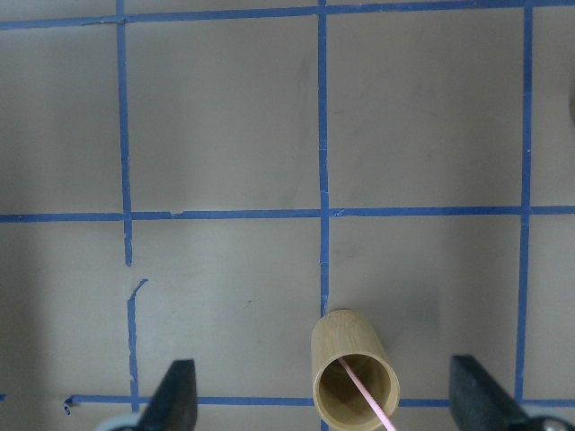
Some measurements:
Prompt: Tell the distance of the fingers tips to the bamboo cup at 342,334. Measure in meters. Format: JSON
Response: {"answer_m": 0.285}

